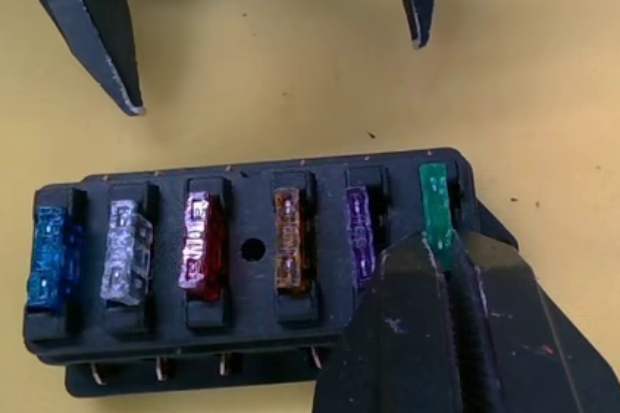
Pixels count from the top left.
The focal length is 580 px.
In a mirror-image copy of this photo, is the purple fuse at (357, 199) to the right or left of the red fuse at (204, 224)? Left
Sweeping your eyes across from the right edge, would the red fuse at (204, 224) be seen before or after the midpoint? After
